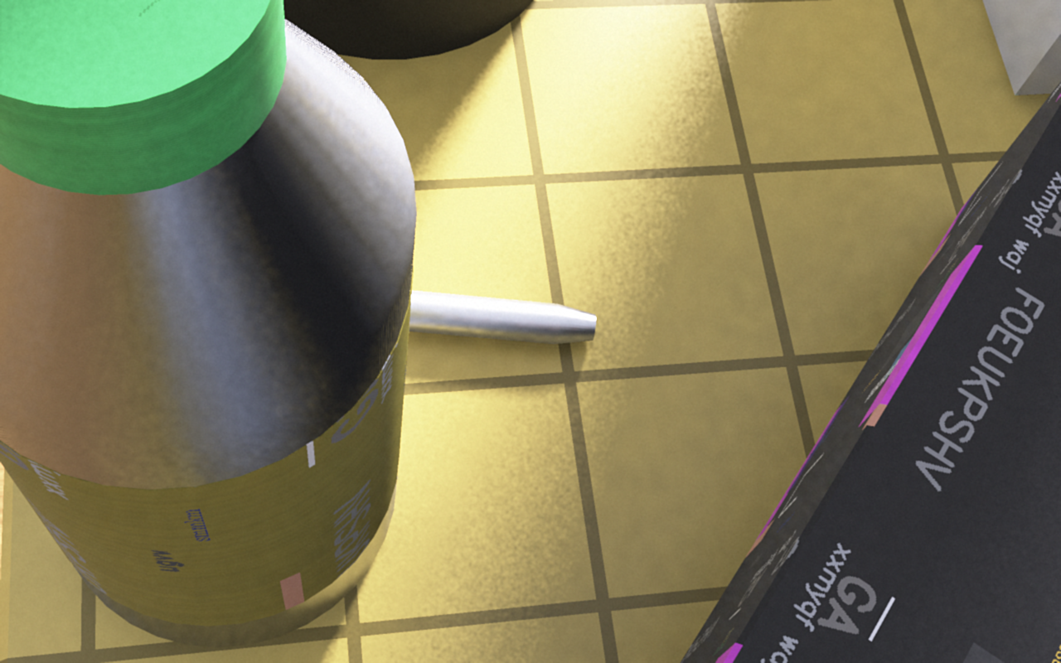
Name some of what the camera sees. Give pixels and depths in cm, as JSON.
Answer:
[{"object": "plug", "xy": [499, 318], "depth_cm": 23.9}]

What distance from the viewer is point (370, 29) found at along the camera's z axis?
260 millimetres

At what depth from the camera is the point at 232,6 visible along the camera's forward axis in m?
0.11

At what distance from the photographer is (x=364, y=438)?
16.7 centimetres

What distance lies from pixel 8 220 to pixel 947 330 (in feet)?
0.39

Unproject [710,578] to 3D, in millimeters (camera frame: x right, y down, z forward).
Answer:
(31, 42, 231)

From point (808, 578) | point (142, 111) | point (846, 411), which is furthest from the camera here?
point (846, 411)

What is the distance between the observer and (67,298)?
0.12 metres

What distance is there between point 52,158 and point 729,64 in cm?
18.9

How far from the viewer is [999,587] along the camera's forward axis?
16.8 centimetres

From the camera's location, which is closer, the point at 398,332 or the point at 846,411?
the point at 398,332

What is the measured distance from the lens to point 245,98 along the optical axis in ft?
0.38

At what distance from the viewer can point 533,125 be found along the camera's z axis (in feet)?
0.87

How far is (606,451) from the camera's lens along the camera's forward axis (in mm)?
238

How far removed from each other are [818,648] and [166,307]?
0.09 metres

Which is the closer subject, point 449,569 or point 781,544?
point 781,544

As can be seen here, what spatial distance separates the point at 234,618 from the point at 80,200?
0.321 feet

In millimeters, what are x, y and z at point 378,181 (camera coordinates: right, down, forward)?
(-16, -16, 142)
